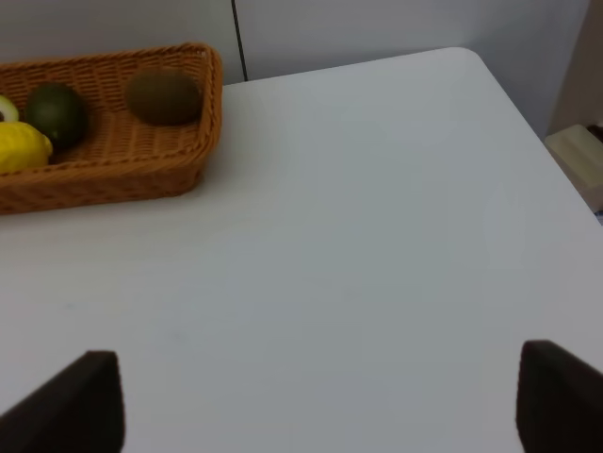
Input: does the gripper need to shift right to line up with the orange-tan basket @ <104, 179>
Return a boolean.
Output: False
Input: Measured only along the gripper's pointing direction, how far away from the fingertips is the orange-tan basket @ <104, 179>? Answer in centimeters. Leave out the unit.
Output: 38.1
